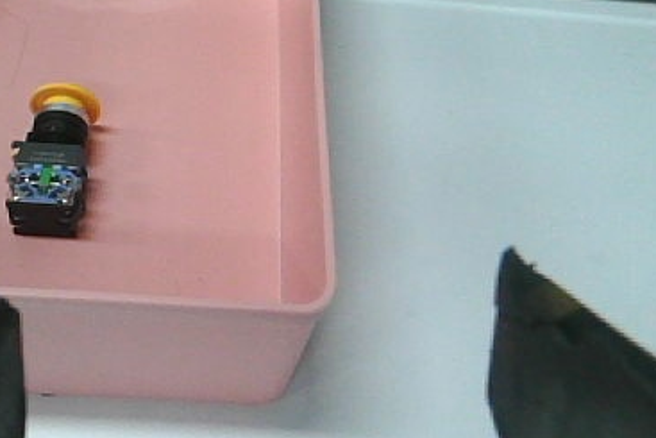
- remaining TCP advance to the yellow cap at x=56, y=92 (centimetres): 34.8
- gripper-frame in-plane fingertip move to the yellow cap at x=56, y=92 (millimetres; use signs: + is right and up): [-100, -88]
